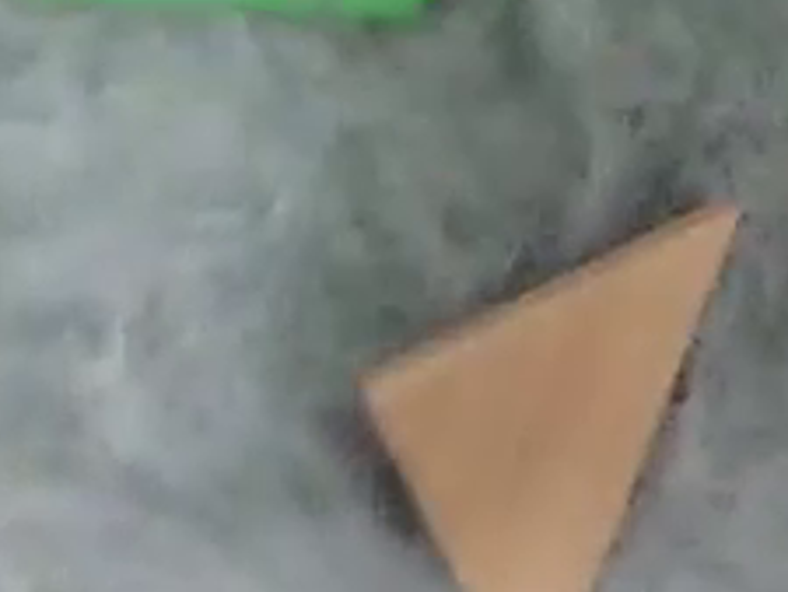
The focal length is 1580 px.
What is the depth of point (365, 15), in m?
0.138
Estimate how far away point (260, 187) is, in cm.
14.2
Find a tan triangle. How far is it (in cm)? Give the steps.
Pixel: (548, 446)
Opposite edges: (382, 367), (639, 468)
Size in the image = √((639 − 382)² + (468 − 367)²) = 276 px
Real size ≈ 2.4 cm
Distance = focal length × real size ÷ size in the image = 1580 × 2.4 ÷ 276 = 13.7 cm
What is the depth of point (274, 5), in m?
0.131
